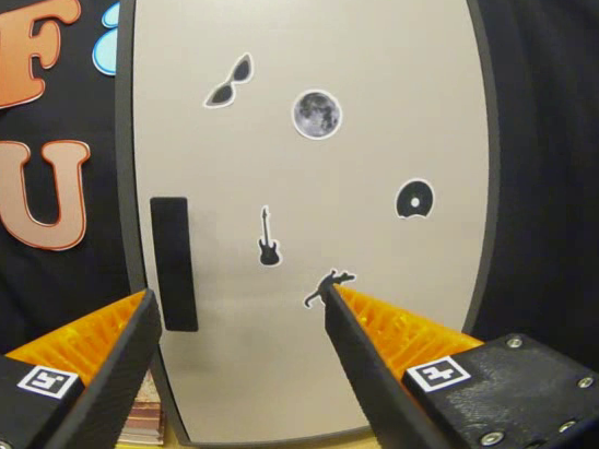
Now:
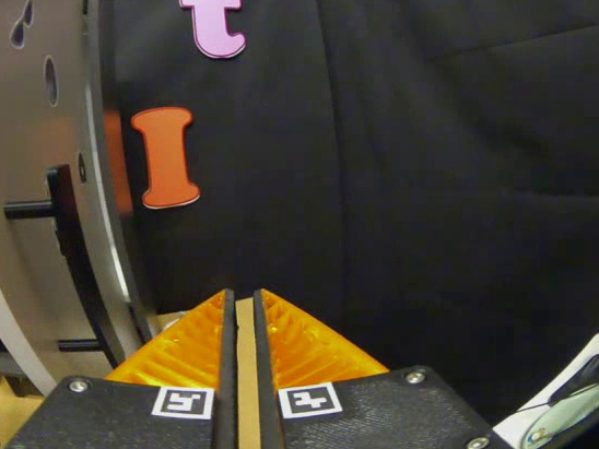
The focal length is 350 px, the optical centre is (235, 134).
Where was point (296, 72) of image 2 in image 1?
[512, 92]
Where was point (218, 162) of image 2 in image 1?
hidden
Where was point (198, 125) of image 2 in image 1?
hidden
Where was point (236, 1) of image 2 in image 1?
hidden
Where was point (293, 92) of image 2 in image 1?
[510, 112]
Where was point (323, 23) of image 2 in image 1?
[525, 44]
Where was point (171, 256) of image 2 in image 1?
hidden
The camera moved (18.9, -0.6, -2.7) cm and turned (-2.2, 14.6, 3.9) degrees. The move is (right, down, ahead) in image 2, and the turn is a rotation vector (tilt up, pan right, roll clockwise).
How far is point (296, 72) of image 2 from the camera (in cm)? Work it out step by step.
In image 1: (512, 92)
Lens distortion: too large to triangulate
Estimated depth: about 48.7 cm
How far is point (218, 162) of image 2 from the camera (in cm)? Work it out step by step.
In image 1: hidden, so can't triangulate
Estimated depth: about 45.3 cm
